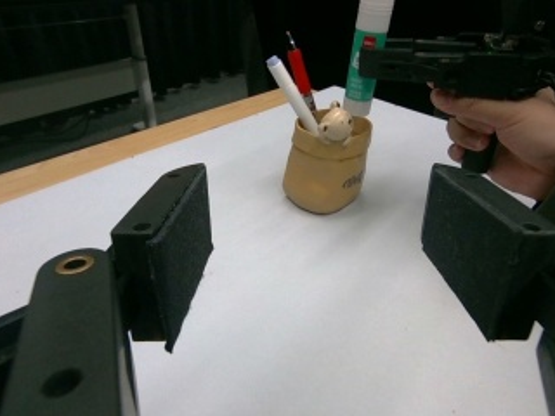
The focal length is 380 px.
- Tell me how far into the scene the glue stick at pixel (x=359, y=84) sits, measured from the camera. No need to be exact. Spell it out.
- thirty-two centimetres
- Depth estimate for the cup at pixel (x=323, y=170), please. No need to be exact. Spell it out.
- thirty-four centimetres
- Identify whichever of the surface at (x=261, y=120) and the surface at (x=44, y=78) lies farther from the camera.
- the surface at (x=44, y=78)
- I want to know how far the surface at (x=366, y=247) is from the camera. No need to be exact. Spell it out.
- thirty-three centimetres
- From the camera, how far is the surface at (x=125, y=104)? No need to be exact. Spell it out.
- two hundred thirty-one centimetres
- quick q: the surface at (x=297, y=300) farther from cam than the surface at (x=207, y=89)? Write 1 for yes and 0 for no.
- 0
